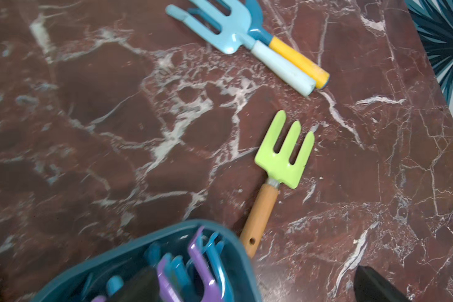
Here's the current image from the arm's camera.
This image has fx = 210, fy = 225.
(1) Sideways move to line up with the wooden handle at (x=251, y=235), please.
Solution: 0.5 cm to the left.
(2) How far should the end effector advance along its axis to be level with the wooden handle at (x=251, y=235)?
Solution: 10.9 cm.
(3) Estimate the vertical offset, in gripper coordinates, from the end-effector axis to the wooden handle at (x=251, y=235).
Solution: 8.9 cm down.
